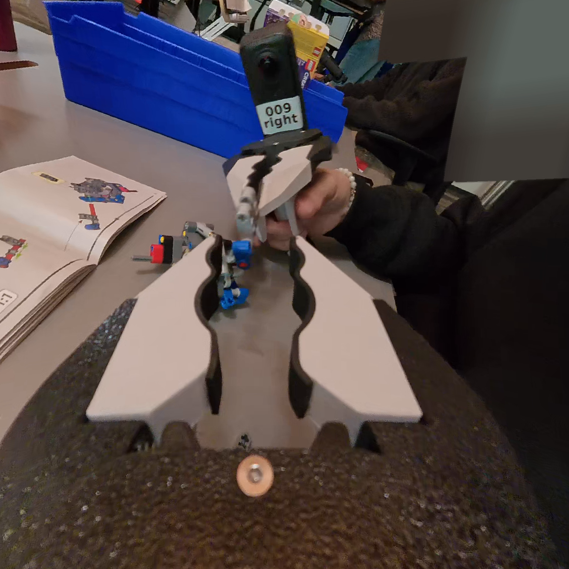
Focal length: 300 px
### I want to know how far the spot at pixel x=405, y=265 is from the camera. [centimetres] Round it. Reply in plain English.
Roughly 35 cm.

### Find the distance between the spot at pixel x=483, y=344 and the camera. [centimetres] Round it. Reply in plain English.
Maybe 23 cm.

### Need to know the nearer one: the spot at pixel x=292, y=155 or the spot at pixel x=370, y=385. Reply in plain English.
The spot at pixel x=370, y=385 is closer.

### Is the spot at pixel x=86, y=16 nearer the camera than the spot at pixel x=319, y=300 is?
no

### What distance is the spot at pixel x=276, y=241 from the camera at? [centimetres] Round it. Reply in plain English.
Depth: 29 cm.

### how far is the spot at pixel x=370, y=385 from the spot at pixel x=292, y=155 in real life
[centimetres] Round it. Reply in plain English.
It comes to 19 cm.

